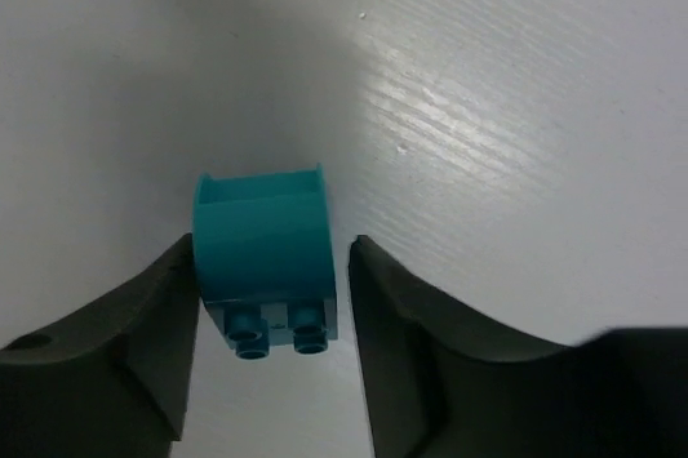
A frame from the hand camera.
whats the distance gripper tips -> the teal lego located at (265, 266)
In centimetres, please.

About 3.3 centimetres.

